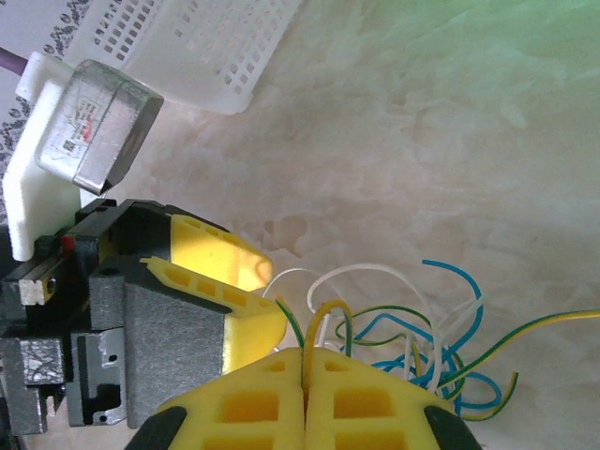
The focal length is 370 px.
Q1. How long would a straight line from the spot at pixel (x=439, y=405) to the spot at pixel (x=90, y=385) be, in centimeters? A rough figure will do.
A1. ~12 centimeters.

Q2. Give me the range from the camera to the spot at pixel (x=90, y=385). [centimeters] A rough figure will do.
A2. ~13 centimeters.

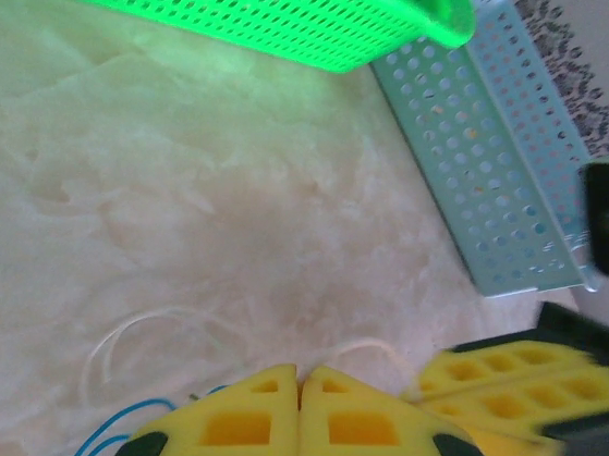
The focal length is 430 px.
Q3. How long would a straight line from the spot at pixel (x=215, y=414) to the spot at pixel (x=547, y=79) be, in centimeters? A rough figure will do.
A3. ~52 centimeters.

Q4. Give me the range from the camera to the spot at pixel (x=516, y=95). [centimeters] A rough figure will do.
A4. ~49 centimeters.

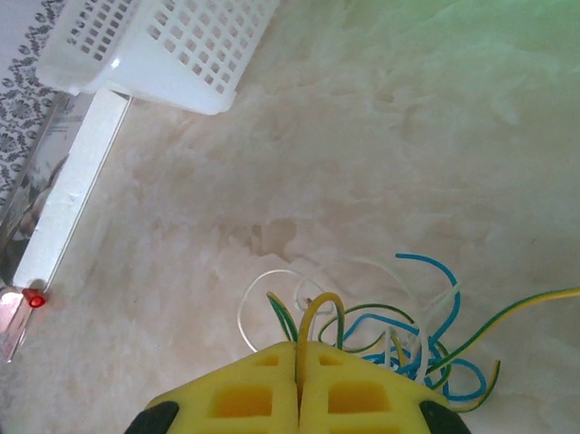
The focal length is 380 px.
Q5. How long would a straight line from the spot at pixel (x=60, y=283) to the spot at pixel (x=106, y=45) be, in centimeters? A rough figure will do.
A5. ~28 centimeters.

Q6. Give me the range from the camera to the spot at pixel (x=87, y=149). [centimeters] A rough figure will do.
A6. ~46 centimeters.

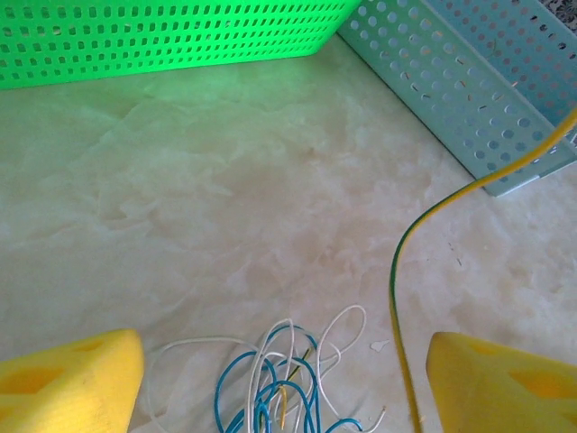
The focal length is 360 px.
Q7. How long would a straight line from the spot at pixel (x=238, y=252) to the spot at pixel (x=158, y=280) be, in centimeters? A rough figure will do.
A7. ~5 centimeters.

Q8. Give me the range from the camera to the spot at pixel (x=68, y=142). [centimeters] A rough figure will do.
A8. ~22 centimeters.

